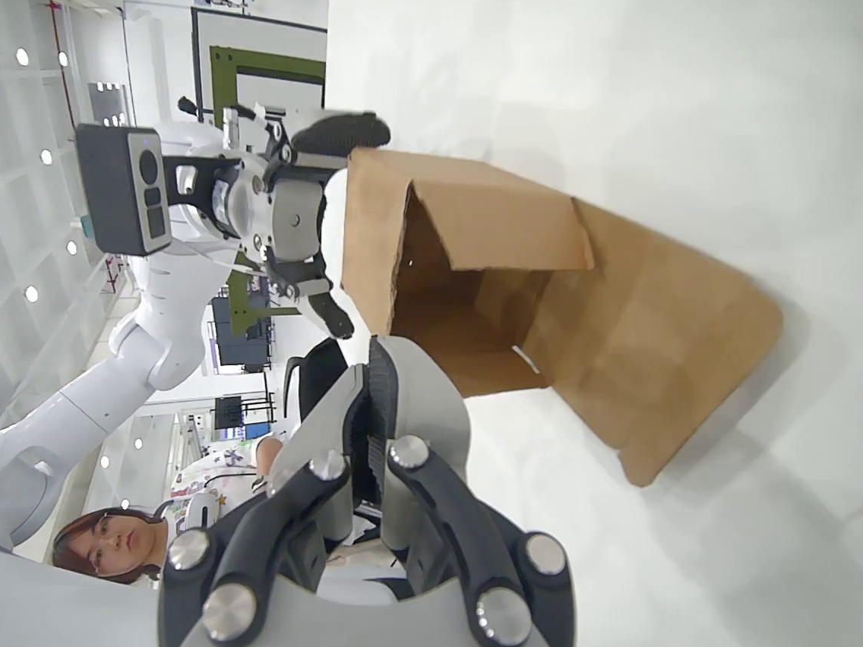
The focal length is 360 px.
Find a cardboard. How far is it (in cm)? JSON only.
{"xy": [469, 260], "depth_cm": 13.1}
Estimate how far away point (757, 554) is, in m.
0.101
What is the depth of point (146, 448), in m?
4.637
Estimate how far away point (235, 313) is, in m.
0.978
